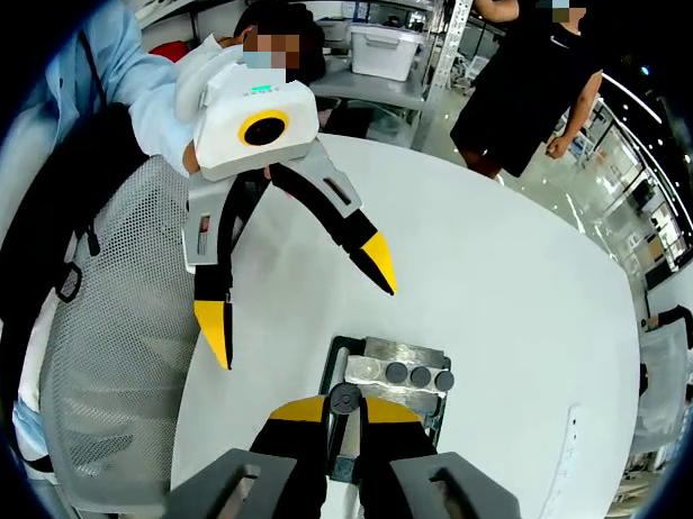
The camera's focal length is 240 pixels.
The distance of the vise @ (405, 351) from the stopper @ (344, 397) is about 10.7 centimeters.
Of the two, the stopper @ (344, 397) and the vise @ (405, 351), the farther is the vise.
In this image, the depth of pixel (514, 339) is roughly 25.6 centimeters.
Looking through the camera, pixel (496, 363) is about 23.9 centimeters away.
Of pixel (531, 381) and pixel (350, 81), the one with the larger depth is pixel (350, 81).
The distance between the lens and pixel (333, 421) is 19.3 centimeters.
